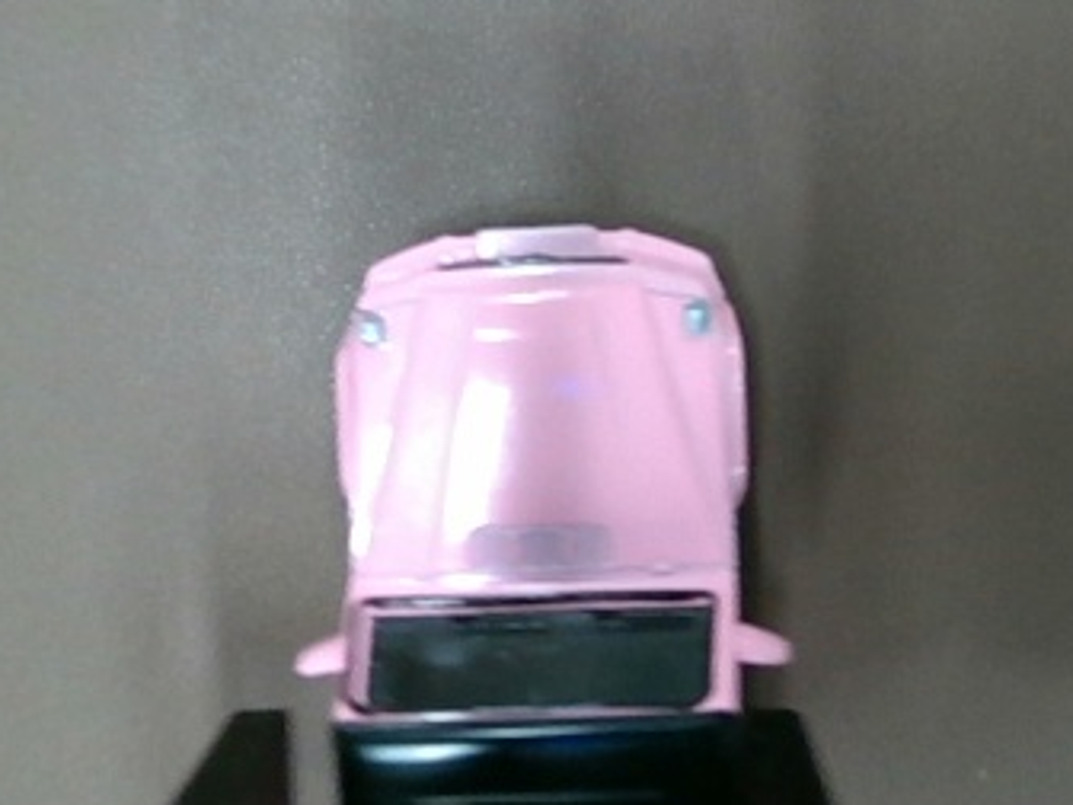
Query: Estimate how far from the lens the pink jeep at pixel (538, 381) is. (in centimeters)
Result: I'd estimate 13.6 cm.
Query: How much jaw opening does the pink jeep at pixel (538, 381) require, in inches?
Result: About 1.8 in, judging by the image.
